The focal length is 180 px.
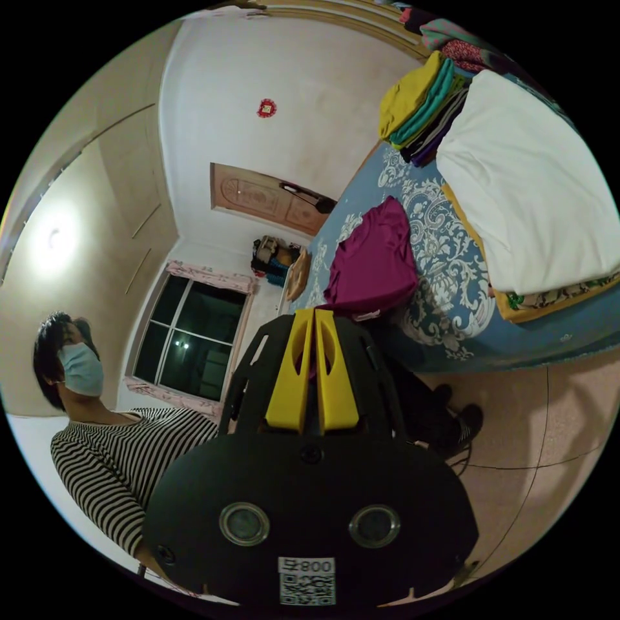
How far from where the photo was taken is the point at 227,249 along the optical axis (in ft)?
15.35

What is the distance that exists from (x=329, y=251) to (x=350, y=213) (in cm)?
31.8

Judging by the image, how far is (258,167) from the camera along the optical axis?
2.57m

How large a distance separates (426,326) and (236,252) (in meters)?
5.30

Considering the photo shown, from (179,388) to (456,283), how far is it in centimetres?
506.5

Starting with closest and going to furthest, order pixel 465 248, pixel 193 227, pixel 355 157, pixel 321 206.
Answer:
pixel 465 248 → pixel 355 157 → pixel 321 206 → pixel 193 227

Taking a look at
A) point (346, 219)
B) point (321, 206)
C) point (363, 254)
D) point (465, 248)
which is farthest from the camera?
point (321, 206)

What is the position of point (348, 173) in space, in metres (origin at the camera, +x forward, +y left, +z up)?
(2.507, -0.619, 2.437)

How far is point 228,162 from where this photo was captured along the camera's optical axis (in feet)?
7.97

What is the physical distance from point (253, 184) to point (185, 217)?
7.328ft

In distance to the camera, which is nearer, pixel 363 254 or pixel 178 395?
pixel 363 254

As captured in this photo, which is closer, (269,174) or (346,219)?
(346,219)

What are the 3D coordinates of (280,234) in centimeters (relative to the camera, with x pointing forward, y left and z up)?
(410.2, 76.2, 197.3)

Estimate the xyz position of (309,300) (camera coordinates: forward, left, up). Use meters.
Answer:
(1.420, 0.020, 0.126)

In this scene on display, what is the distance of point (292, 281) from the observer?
195.1 cm

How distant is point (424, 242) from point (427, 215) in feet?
0.31

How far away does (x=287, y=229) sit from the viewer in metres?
3.98

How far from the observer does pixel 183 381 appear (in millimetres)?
3586

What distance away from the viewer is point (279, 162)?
2456 millimetres

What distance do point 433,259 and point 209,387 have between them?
472.0cm

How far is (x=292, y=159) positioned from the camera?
7.810ft

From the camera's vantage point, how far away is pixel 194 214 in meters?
3.58

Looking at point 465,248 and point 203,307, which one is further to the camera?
point 203,307
